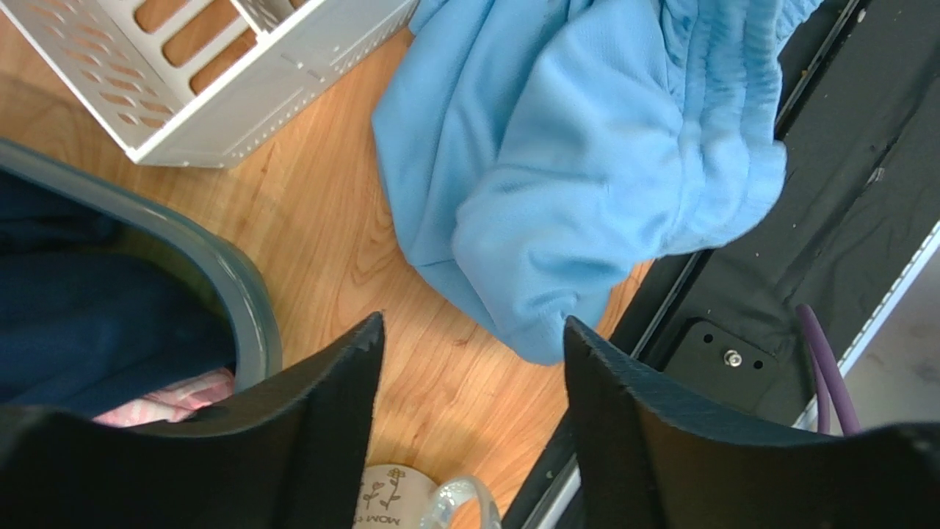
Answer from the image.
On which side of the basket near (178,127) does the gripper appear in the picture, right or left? Right
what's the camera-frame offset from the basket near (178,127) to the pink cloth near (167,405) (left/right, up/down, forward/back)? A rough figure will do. 0.01m to the left, then 0.13m down, then 0.00m forward
